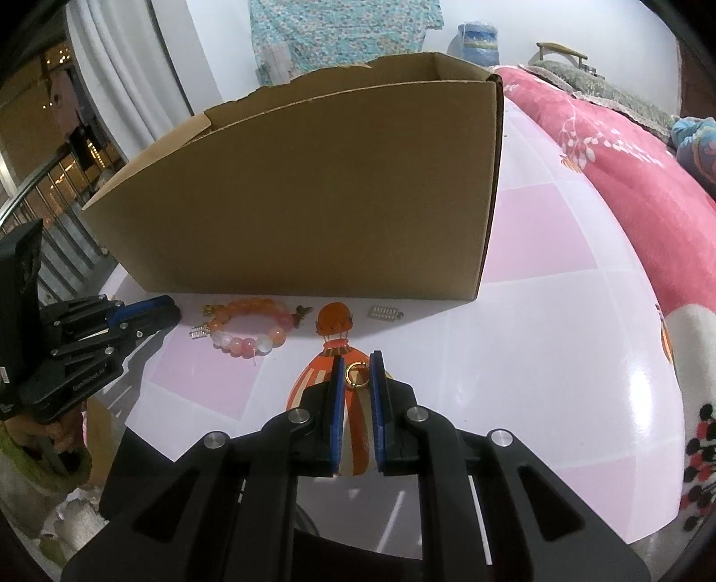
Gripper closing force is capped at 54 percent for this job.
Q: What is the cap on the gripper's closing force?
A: 54 percent
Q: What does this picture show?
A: A gripper holds a small gold ring over a white and pink table, with a beaded bracelet, a small metal coil-like piece and a cardboard box nearby, while another gripper is at the left.
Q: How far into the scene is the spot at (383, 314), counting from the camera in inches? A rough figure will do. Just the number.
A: 6
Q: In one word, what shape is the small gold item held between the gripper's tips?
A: Ring
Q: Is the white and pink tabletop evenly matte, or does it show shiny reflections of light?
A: It shows shiny reflections, with a bright glare patch on its right side.
